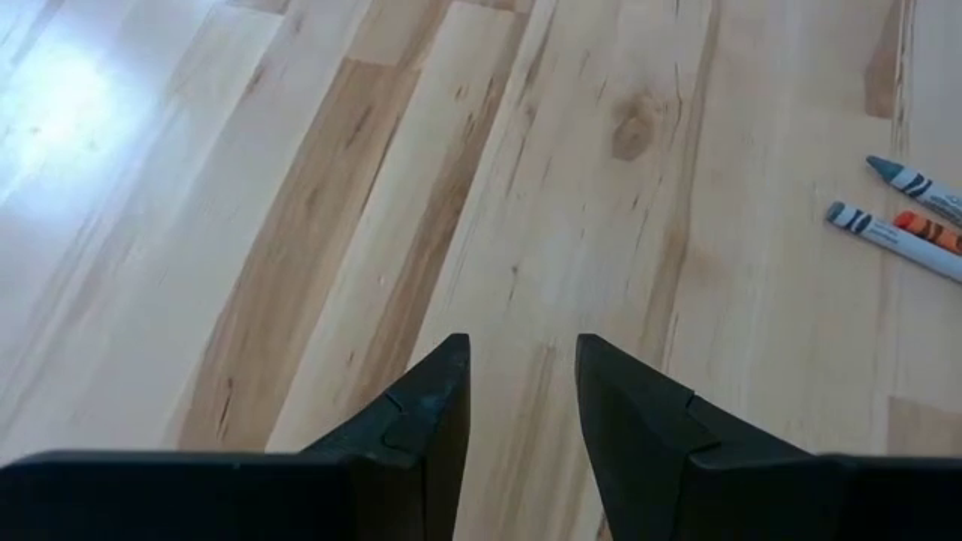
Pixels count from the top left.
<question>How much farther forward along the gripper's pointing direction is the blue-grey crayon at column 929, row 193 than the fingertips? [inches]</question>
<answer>4.2 in</answer>
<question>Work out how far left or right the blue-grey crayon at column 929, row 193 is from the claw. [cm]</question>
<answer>17.7 cm right</answer>
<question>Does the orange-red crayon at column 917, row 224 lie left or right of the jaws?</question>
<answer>right</answer>
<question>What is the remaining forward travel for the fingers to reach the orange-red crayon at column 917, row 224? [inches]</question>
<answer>3.8 in</answer>
